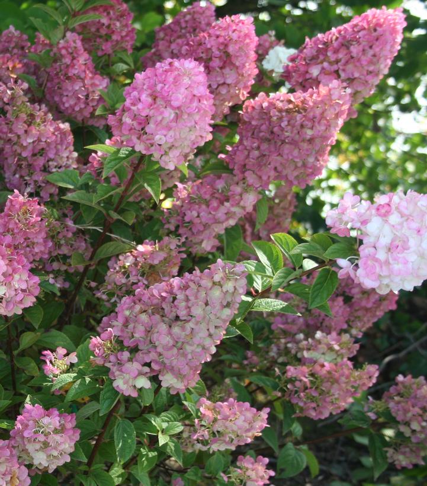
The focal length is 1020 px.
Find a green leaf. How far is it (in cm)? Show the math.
Position in the image: (378, 453)
Edges: (375, 434), (375, 480)
Span in pixels = 480 − 434 = 46 px
Actual span ≈ 7.5 cm
Depth = focal length × actual span ÷ span in pixels = 1020 × 7.5 ÷ 46 = 166.3 cm
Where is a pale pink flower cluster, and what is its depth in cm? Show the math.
Position in the image: (170, 329)
Edges: (109, 373), (243, 274)
Span in pixels = √((243 − 109)² + (373 − 274)²) = 167 px
Actual span ≈ 20.0 cm
Depth = focal length × actual span ÷ span in pixels = 1020 × 20.0 ÷ 167 = 122.2 cm
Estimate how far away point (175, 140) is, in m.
1.292
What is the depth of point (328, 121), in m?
1.432
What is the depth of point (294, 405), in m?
1.575
